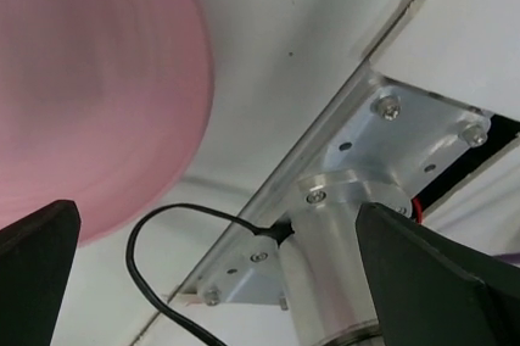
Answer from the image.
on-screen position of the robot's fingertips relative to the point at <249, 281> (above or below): above
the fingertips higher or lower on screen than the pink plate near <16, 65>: lower
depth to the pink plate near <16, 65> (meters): 0.17
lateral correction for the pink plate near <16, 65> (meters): left: 0.07
